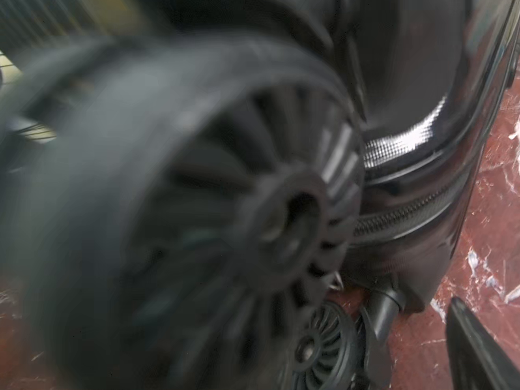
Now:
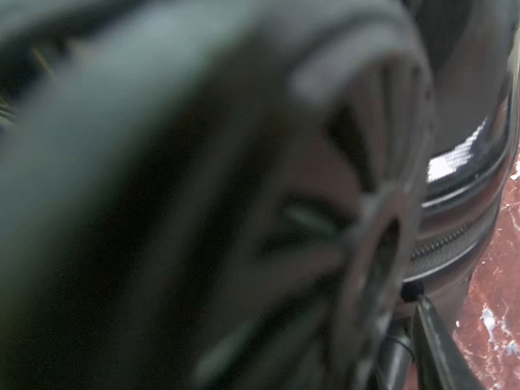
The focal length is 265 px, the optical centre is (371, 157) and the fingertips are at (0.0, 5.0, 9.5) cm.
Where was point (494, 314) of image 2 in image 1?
[478, 255]
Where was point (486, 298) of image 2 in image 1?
[472, 242]
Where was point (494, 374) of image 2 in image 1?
[472, 301]
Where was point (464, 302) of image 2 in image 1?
[453, 246]
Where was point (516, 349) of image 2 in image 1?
[494, 282]
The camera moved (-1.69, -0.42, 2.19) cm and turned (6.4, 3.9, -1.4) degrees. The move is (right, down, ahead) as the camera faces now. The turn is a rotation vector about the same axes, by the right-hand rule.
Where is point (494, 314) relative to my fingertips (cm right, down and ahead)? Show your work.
In image 1: (478, 255)
Lens distortion: small
Without the rotation = (478, 255) rotated by (-6.4, -3.9, 1.4) degrees = (459, 290)
Shift in x = 459 − 494 = -35 px
Pixels from centre = 459 − 371 = 88 px
Depth = (focal length × move right − pixels from centre × move ahead) ÷ shift = (265 × (-1.69) − 88 × 2.19) ÷ (-35) = (-447.85 − 192.72) ÷ (-35) = -640.57 ÷ (-35) = 18.3 cm
Right of the camera ≈ 8.5 cm
Down from the camera ≈ 10.1 cm
Offset = (right, down, depth) − fingertips = (8.5, 10.1, 18.3) − (0.0, 5.0, 9.5) = (8.5, 5.1, 8.8) cm
Between the fingers? no
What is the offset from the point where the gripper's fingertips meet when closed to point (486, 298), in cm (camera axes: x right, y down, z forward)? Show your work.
In image 1: (472, 242)
Lens distortion: small
Without the rotation = (472, 242) rotated by (-6.4, -3.9, 1.4) degrees = (453, 276)
Shift in x = 453 − 486 = -33 px
Pixels from centre = 453 − 371 = 82 px
Depth = (focal length × move right − pixels from centre × move ahead) ÷ shift = (265 × (-1.69) − 82 × 2.19) ÷ (-33) = (-447.85 − 179.58) ÷ (-33) = -627.43 ÷ (-33) = 19.0 cm
Right of the camera ≈ 8.3 cm
Down from the camera ≈ 9.4 cm
Offset = (right, down, depth) − fingertips = (8.3, 9.4, 19.0) − (0.0, 5.0, 9.5) = (8.3, 4.4, 9.5) cm
Between the fingers? no
